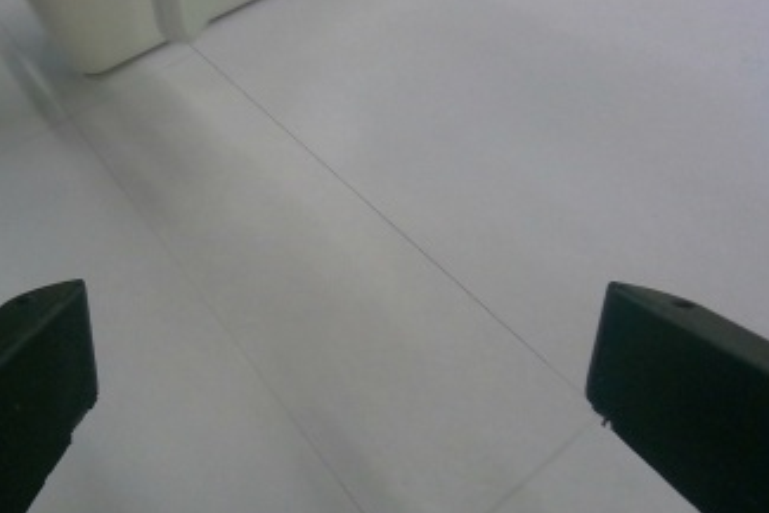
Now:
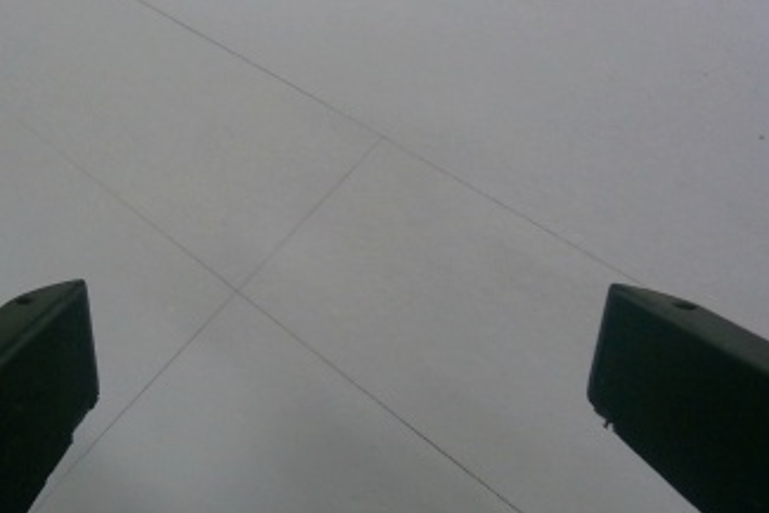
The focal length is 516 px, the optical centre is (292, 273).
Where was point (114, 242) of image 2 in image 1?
[278, 467]
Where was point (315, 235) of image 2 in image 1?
out of view
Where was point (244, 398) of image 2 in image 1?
out of view
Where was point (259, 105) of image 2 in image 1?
[453, 330]
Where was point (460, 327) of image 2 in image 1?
out of view
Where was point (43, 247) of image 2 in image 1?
[203, 452]
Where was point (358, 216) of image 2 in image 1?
[562, 511]
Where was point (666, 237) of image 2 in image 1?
out of view
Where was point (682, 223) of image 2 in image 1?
out of view
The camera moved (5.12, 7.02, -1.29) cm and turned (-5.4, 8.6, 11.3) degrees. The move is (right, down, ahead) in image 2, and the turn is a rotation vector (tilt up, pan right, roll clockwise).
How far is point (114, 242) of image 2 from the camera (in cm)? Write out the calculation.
In image 1: (278, 467)
Lens distortion: small
Without the rotation = (278, 467) rotated by (5.4, -8.6, -11.3) degrees = (235, 422)
Disparity in y = 422 - 242 = 180 px
Pixels from centre = 422 - 273 = 149 px
Depth = (focal length * move down - pixels from centre * move ahead) / disparity = (516 * 7.02 - 149 * (-1.29)) / 180 = (3622.32 - (-192.21)) / 180 = 3814.53 / 180 = 21.2 cm
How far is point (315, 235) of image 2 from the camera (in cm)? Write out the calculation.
In image 1: out of view, so can't triangulate
Depth ~ 20.5 cm
